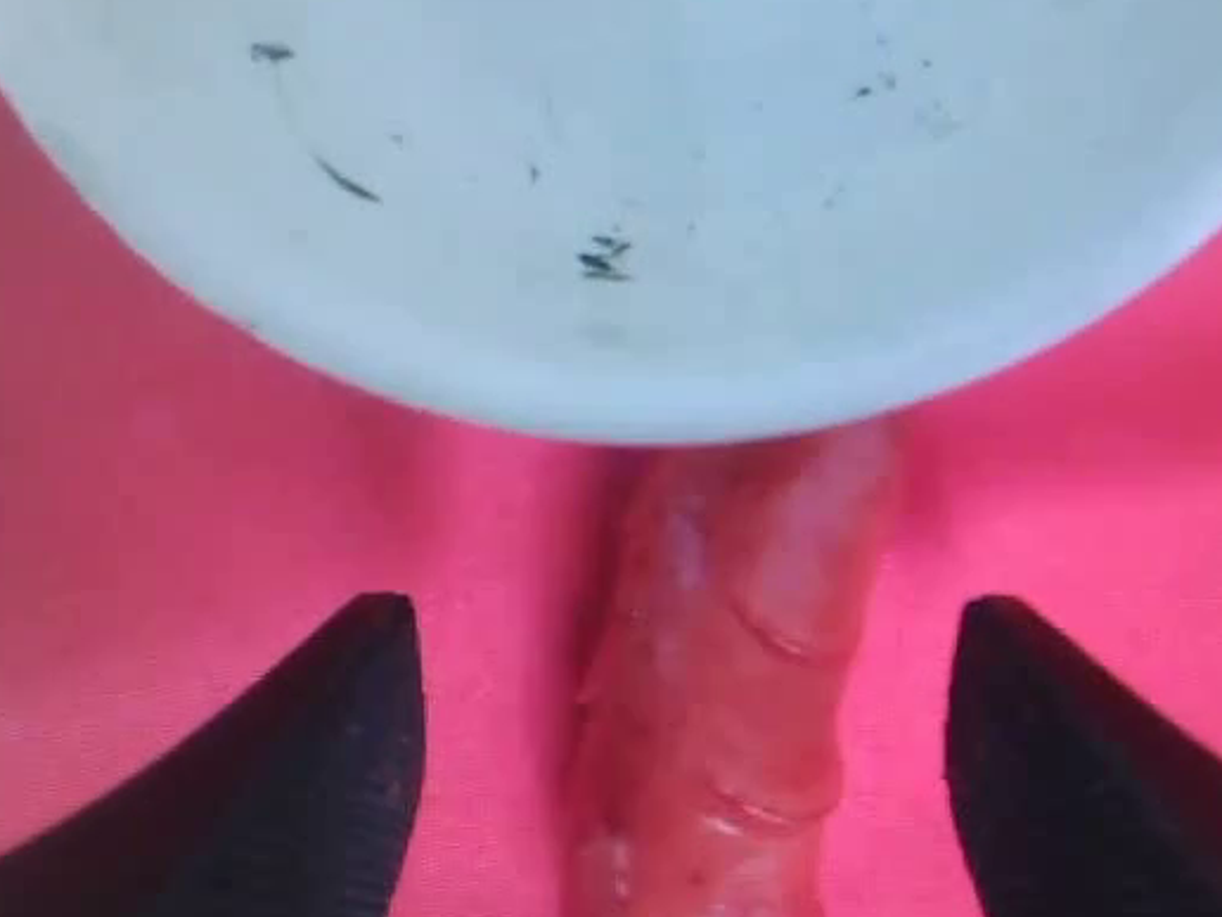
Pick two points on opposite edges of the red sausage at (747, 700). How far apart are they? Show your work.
Physical size: about 2.6 cm
Edge pixels: (591, 676), (837, 715)
Apparent size = sqrt((837 - 591)^2 + (715 - 676)^2) = 249 px
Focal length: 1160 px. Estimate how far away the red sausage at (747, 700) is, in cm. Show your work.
Depth = focal length * physical size / apparent size = 1160 * 2.6 / 249 = 12.1 cm
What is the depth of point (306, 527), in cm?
14.2
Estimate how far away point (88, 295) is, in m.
0.14
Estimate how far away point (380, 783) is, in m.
0.10
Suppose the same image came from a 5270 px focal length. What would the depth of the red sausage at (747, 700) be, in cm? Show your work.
Depth = focal length * physical size / apparent size = 5270 * 2.6 / 249 = 55.0 cm
